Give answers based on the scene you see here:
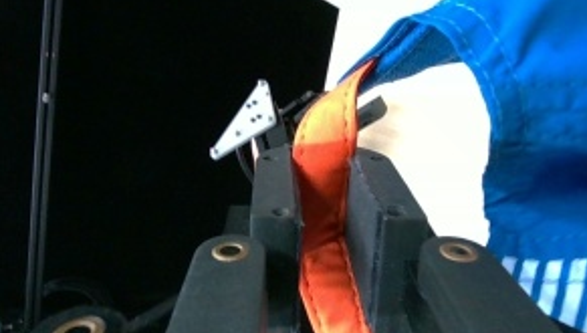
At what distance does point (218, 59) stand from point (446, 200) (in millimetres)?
1017

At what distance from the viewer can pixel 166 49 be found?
1.221 metres

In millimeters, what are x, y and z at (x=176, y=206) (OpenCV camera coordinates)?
(-374, 128, 1396)

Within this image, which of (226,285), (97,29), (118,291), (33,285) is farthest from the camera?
(118,291)

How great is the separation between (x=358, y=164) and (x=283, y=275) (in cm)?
3.4

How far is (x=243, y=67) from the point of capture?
1336 millimetres

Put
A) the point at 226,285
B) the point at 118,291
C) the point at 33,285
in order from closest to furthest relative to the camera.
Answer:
1. the point at 226,285
2. the point at 33,285
3. the point at 118,291

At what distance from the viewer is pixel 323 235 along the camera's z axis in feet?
0.392

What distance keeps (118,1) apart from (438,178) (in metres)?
1.022

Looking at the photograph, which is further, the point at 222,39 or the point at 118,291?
the point at 118,291

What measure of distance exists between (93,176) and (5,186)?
0.726 ft

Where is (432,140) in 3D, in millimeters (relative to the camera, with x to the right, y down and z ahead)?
(137, -26, 437)

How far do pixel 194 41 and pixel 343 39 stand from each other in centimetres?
76.1

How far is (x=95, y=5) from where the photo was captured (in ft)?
3.613

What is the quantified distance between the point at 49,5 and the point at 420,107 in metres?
0.991

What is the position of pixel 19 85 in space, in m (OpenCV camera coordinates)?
(-0.694, -0.204, 1.079)

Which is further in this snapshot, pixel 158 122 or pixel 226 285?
pixel 158 122

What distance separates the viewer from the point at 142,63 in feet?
3.952

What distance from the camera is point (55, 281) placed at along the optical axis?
1295 millimetres

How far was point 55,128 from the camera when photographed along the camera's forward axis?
3.782 ft

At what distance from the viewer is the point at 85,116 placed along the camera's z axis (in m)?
1.180

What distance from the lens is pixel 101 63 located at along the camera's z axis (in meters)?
1.155
